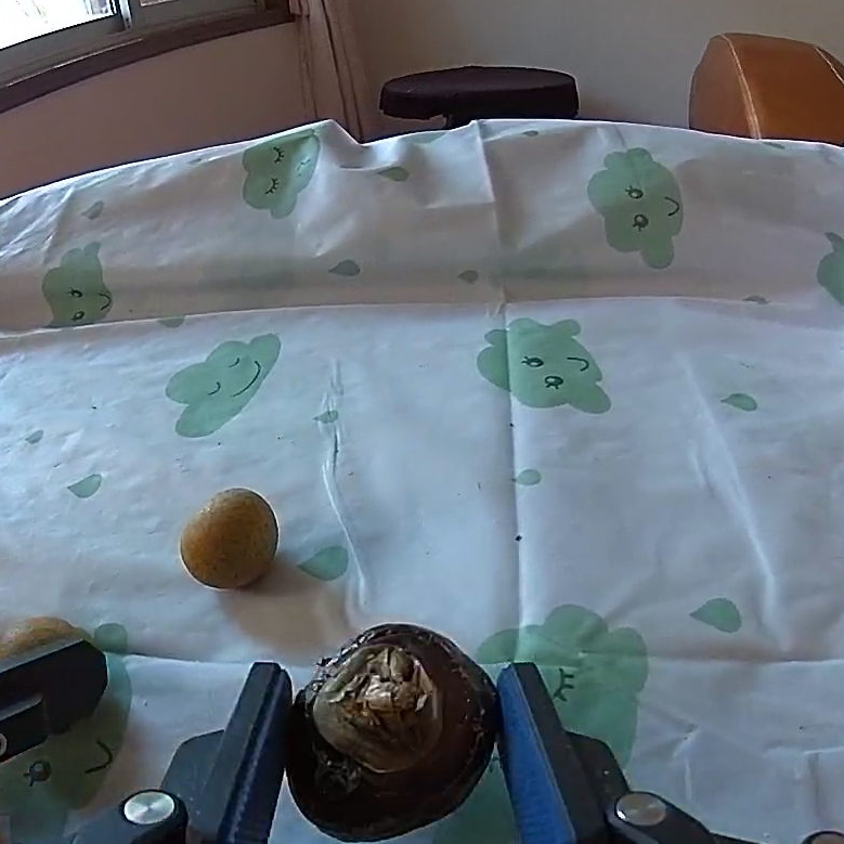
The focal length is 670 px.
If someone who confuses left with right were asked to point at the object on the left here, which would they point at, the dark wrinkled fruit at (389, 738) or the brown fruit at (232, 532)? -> the dark wrinkled fruit
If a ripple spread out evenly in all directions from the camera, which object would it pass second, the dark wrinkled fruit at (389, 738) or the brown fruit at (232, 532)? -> the brown fruit
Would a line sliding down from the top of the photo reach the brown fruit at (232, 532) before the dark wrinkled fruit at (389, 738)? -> yes
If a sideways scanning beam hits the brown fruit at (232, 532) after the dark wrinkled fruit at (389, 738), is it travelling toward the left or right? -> left
